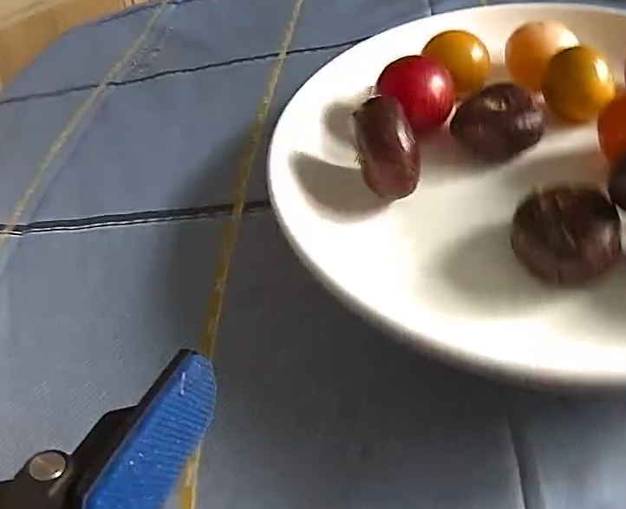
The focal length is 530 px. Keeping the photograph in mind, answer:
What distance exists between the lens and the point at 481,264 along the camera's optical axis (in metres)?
0.188

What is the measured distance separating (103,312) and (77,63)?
0.332 meters

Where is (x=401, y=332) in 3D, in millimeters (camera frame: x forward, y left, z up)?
(140, -23, -21)

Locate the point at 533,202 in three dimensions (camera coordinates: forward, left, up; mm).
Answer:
(172, -76, 18)

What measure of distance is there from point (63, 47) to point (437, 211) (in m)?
0.480

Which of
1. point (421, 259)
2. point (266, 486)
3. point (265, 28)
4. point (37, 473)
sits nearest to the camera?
point (37, 473)

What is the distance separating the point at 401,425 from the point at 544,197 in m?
0.091

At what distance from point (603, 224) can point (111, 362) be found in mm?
194

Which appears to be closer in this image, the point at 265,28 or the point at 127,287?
the point at 127,287

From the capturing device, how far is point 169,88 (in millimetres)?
365

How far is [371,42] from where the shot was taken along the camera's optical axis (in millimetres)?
275

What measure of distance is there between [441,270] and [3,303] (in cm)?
21.9

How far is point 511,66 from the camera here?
25.6 centimetres

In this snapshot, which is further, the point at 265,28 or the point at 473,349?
the point at 265,28

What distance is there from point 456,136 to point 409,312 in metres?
0.095

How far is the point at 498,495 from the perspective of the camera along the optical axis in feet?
0.455

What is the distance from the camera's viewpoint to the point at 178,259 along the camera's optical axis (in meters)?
0.239

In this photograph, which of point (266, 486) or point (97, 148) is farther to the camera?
point (97, 148)

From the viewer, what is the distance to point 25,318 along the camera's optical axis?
235 mm

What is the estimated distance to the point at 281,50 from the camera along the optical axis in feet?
1.222

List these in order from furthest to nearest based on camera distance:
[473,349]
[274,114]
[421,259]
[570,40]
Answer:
[274,114] → [570,40] → [421,259] → [473,349]

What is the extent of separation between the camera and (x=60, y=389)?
0.662ft

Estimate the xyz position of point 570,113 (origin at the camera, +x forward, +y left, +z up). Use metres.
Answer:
(0.224, -0.120, 0.067)
